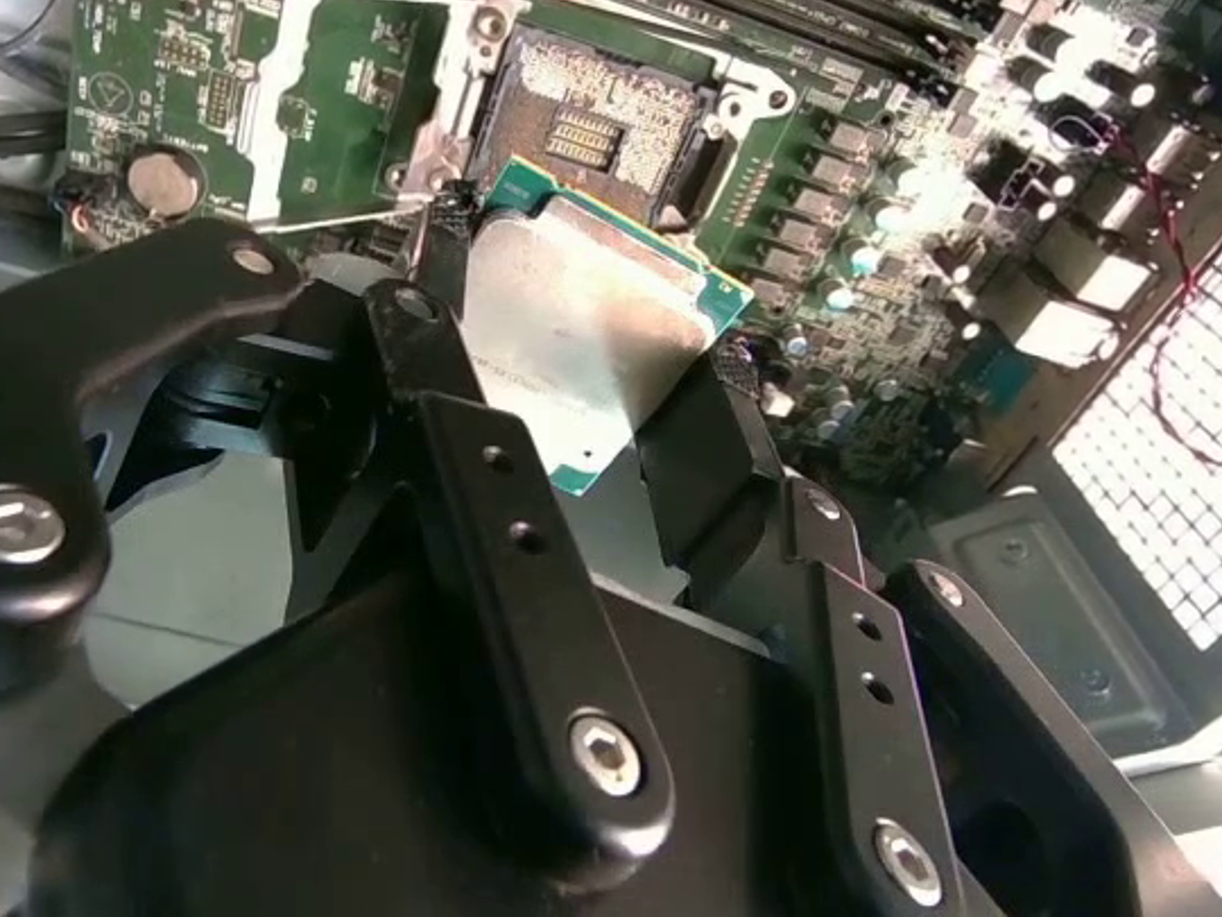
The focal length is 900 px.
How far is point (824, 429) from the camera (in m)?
0.306
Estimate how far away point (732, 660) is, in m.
0.089
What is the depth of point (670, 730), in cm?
7.7
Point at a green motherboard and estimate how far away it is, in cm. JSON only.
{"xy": [827, 55], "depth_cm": 24.2}
